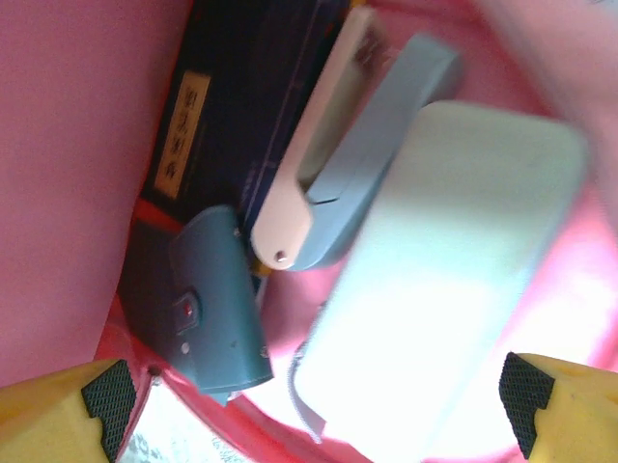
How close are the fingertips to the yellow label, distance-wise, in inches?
9.3 in
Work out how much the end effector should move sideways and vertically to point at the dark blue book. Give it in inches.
2.4 in left, 1.4 in up
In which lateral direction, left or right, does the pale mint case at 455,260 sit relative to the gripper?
right
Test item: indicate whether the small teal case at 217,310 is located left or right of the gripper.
left
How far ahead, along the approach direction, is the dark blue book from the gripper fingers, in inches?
7.7 in
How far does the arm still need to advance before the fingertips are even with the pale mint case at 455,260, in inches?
2.7 in
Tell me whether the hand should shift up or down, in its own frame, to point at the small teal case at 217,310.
down
